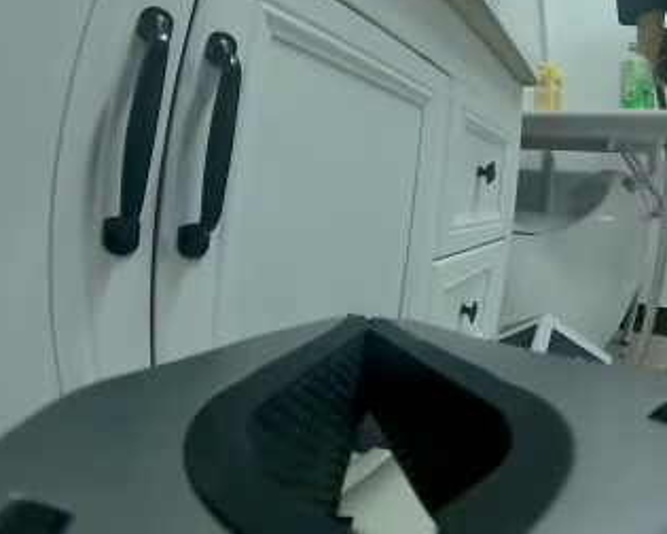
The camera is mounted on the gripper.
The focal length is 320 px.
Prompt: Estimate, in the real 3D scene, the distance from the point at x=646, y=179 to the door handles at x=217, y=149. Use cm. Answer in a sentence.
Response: distance from the point at x=646, y=179 to the door handles at x=217, y=149 is roughly 110.8 centimeters

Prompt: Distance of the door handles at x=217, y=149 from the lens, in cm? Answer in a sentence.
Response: The z-distance from the camera to the door handles at x=217, y=149 is 14.9 centimeters.

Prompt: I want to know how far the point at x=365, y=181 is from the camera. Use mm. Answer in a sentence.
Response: Relative to the camera, the point at x=365, y=181 sits at a depth of 266 millimeters.

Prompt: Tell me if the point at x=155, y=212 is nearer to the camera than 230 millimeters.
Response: Yes.

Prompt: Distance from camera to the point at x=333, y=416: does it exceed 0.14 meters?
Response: No.

